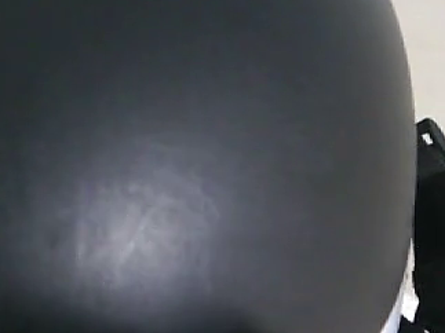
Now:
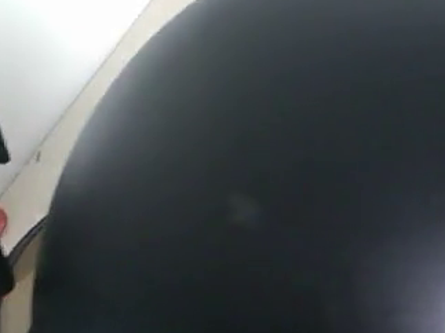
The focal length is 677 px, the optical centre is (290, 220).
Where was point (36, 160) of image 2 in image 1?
out of view
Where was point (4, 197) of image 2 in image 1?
out of view
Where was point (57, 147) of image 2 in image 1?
out of view
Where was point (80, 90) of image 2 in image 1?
out of view
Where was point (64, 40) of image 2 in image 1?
out of view
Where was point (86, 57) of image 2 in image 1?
out of view
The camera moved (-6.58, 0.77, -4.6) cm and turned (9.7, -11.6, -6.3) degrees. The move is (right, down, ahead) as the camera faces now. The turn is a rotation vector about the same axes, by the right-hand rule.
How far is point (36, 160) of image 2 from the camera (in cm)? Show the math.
In image 1: out of view, so can't triangulate
Depth ≈ 84.8 cm
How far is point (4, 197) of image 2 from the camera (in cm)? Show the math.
In image 1: out of view, so can't triangulate
Depth ≈ 84.3 cm
